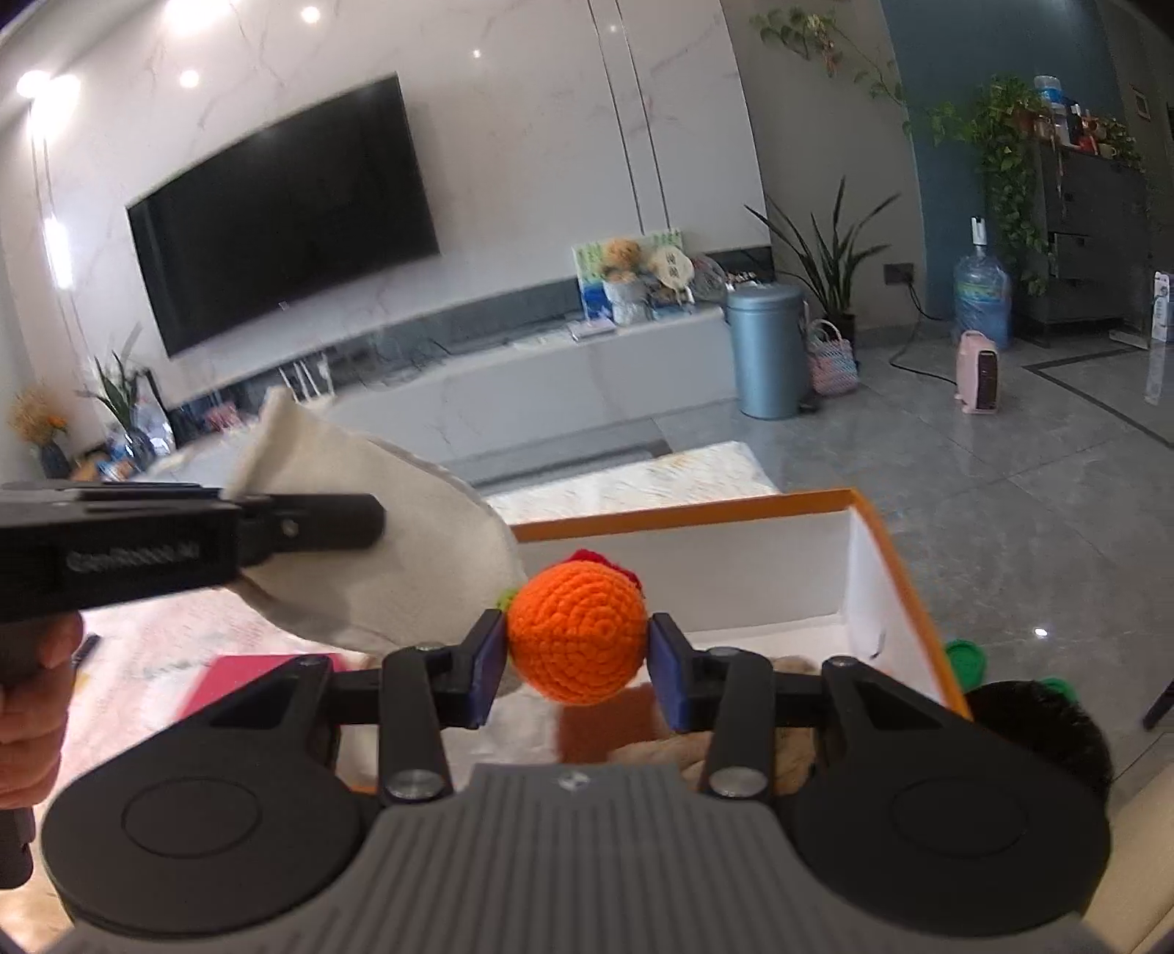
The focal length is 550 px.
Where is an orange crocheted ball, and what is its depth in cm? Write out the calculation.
Pixel: (577, 624)
Endpoints: (567, 562), (589, 703)
Apparent size = √((589 − 567)² + (703 − 562)²) = 143 px
Real size ≈ 3.4 cm
Depth = focal length × real size / apparent size = 550 × 3.4 / 143 = 13.1 cm
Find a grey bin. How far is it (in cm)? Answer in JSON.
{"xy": [764, 316], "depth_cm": 145.2}
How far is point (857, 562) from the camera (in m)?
0.316
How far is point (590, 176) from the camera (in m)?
1.613
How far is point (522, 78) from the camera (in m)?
1.422
